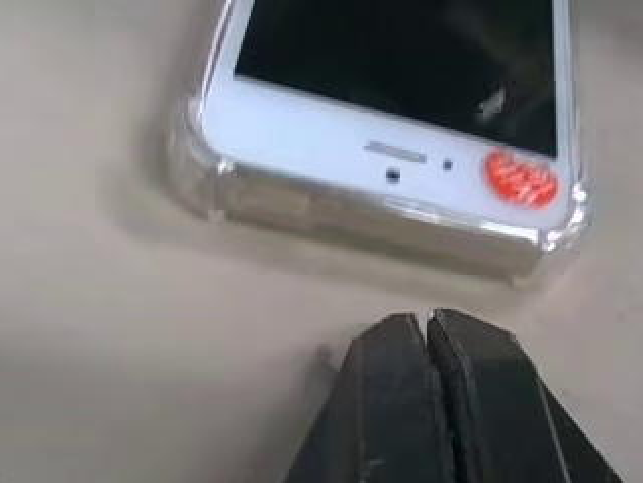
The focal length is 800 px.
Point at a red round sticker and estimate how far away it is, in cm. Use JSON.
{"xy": [526, 184], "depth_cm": 11.4}
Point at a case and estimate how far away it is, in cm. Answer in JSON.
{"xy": [221, 186], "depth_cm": 10.6}
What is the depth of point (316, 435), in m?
0.075
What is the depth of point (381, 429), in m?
0.070
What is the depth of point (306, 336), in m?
0.103
